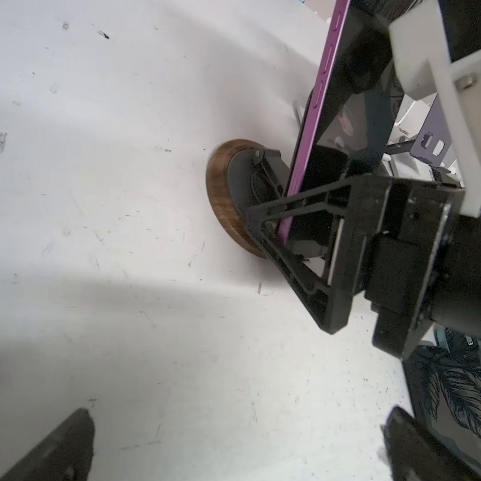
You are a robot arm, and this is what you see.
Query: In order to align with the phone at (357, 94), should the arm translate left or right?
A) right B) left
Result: A
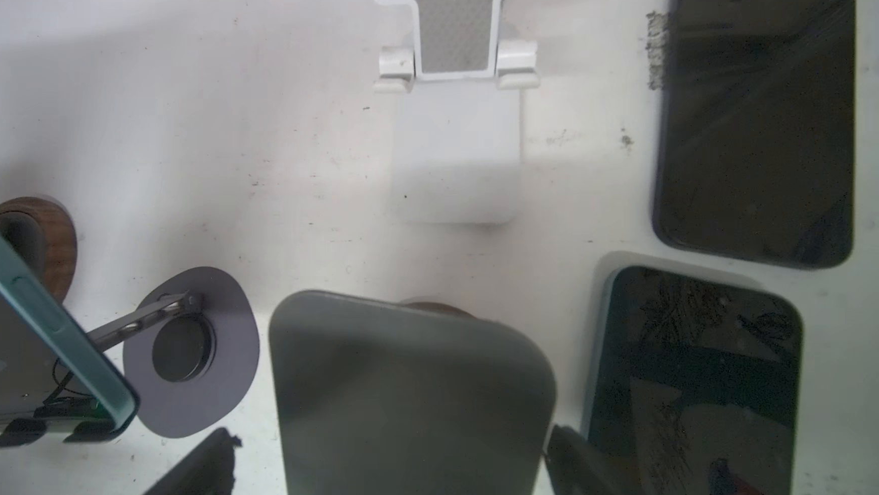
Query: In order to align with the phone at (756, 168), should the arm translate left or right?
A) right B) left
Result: A
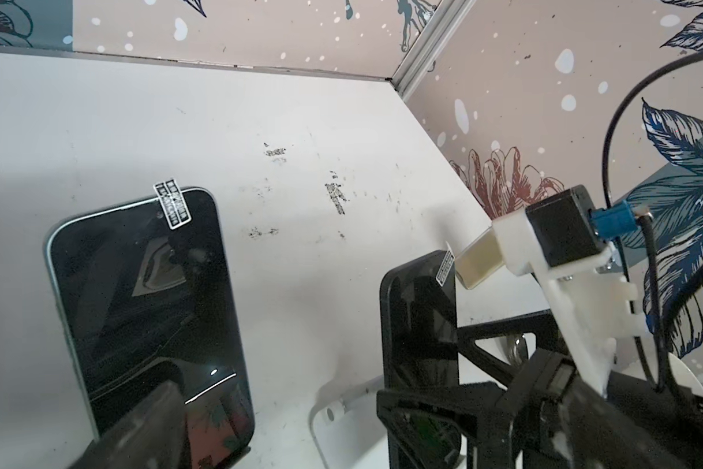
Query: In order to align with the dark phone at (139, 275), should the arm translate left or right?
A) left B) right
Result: A
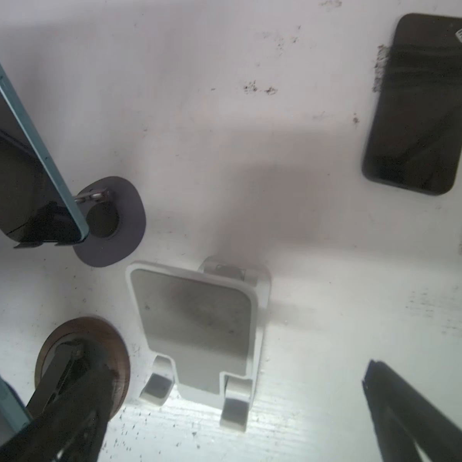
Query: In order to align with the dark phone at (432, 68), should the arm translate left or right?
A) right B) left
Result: A
